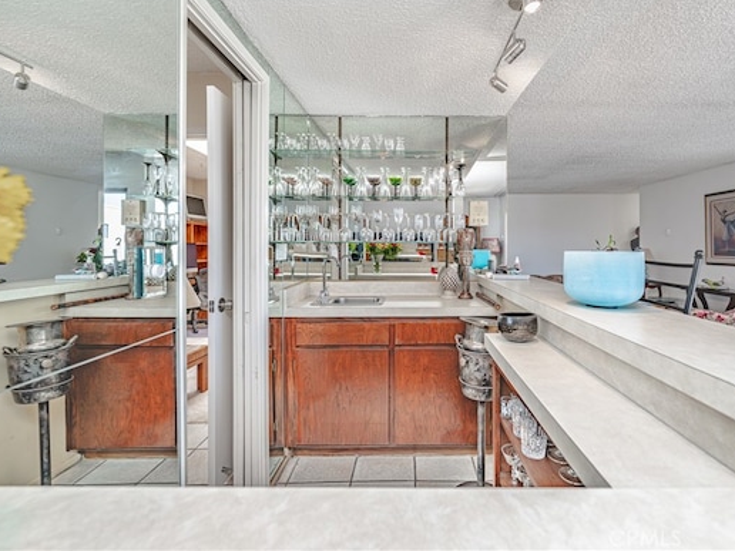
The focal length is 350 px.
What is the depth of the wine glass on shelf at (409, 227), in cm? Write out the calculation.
Edges: (405, 212), (405, 242)
Physical span ≈ 26.0 cm
Apparent span = 242 − 212 = 30 px
Depth = focal length × physical span / apparent span = 350 × 26.0 / 30 = 303.3 cm
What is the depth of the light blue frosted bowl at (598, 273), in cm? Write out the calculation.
Edges: (562, 275), (646, 275)
Physical span ≈ 30.2 cm
Apparent span = 646 − 562 = 84 px
Depth = focal length × physical span / apparent span = 350 × 30.2 / 84 = 125.8 cm
